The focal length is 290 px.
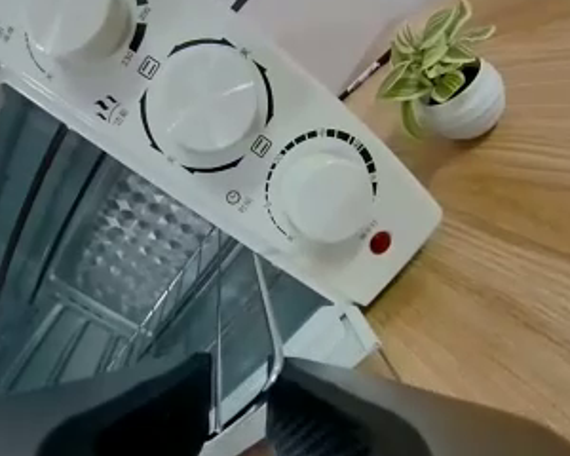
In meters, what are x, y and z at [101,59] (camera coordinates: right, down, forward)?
(-0.069, -0.065, 0.086)

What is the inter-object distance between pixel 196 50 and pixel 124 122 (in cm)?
4.1

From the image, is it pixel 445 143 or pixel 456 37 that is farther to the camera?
pixel 445 143

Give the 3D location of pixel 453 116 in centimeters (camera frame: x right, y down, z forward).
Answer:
(11.4, -7.2, 17.3)

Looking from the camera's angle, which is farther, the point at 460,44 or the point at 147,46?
the point at 460,44

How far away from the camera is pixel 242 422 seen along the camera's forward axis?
16.6 cm

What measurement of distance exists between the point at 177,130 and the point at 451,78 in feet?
0.511

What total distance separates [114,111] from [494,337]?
192 millimetres

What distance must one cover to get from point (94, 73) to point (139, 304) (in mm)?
402

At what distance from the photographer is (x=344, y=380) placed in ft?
0.277

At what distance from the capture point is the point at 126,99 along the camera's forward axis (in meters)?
0.095

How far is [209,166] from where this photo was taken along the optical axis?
0.113 meters

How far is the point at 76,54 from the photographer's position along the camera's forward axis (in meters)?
0.075

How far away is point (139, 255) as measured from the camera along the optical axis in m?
0.381

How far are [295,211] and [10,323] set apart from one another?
1.308 ft

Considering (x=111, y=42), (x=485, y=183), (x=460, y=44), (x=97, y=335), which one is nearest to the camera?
(x=111, y=42)

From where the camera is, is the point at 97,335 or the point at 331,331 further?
the point at 97,335

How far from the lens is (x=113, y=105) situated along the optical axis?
9.4 cm

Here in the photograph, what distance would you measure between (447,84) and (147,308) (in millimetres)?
463

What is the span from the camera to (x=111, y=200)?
338 millimetres

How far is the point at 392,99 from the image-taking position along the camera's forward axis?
184 mm

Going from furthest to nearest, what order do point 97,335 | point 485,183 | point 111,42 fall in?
point 97,335 > point 485,183 > point 111,42

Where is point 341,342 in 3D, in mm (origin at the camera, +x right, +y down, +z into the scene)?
(31, 63, 152)
